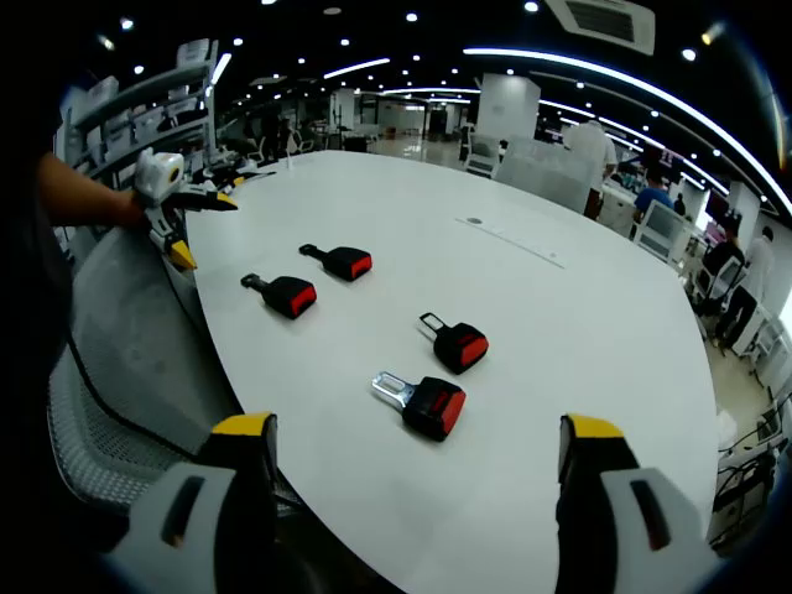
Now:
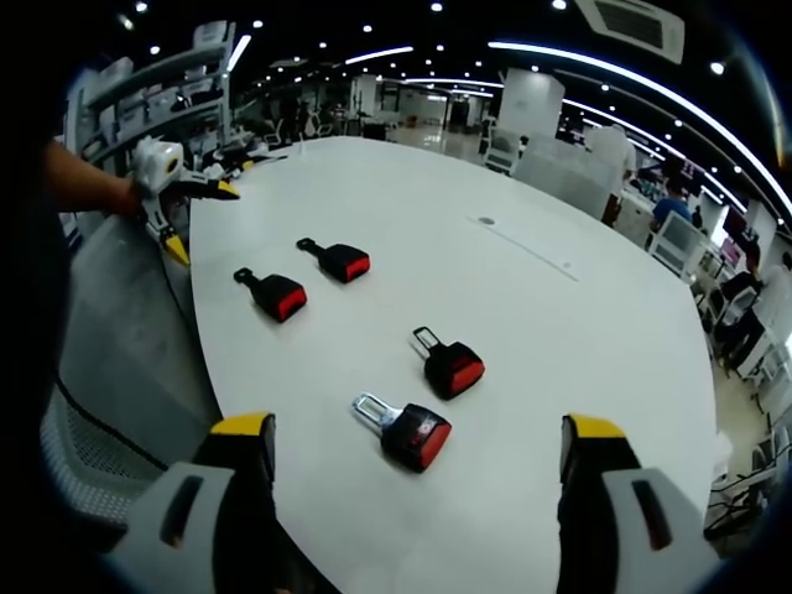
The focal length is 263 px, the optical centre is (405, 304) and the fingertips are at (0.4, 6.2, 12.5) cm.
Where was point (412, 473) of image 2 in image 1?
[433, 442]
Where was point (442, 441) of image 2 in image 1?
[459, 407]
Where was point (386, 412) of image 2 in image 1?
[404, 387]
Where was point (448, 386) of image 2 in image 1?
[458, 361]
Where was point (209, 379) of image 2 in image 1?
[225, 376]
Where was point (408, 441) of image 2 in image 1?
[429, 408]
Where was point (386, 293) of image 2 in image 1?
[390, 288]
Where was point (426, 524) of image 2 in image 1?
[450, 489]
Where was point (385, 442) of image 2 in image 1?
[405, 414]
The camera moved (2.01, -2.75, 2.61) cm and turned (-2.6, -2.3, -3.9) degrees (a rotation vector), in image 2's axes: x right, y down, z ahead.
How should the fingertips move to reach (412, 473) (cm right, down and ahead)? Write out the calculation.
Match in image 1: (433, 442)
Lens distortion: too large to triangulate
Depth ≈ 19.1 cm
Right of the camera ≈ 0.6 cm
Down from the camera ≈ 14.5 cm
From the fingertips = (right, down, depth) - fingertips = (0.6, 14.5, 19.1) - (0.4, 6.2, 12.5) = (0.2, 8.3, 6.6) cm
Between the fingers? no
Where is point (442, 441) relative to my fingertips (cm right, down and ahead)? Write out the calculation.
Match in image 1: (459, 407)
Lens distortion: too large to triangulate
Depth ≈ 19.8 cm
Right of the camera ≈ 3.1 cm
Down from the camera ≈ 11.5 cm
From the fingertips = (right, down, depth) - fingertips = (3.1, 11.5, 19.8) - (0.4, 6.2, 12.5) = (2.7, 5.3, 7.3) cm
Between the fingers? no
